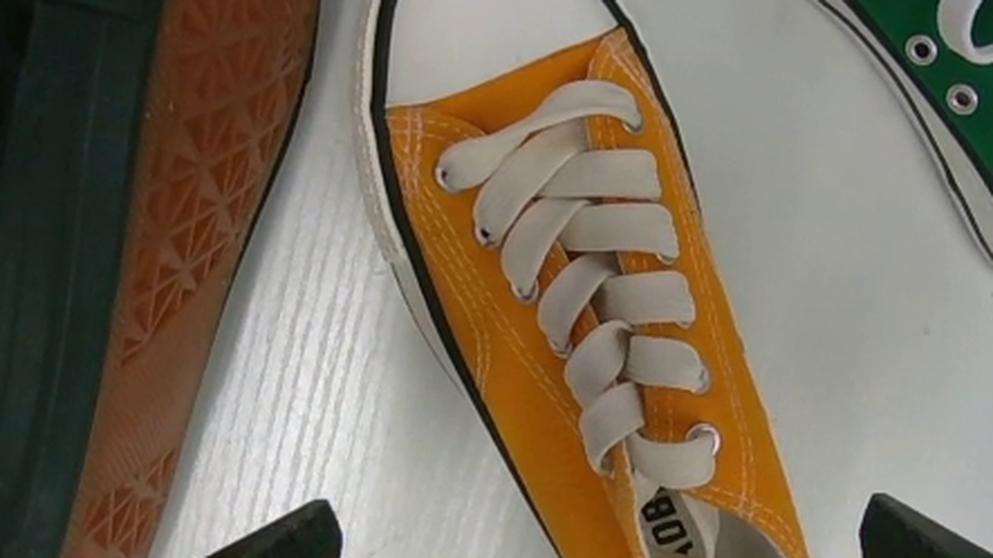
If a divider is placed between the orange shoe at x=527, y=173 and the dark shoe at x=93, y=34, on which side of it in the image does the dark shoe at x=93, y=34 end up, right or left?
A. right
B. left
-> B
If the orange shoe at x=527, y=173 tows the dark shoe at x=93, y=34 behind it, which way is the pair heading in the image, right or left?
A. left
B. right
-> B
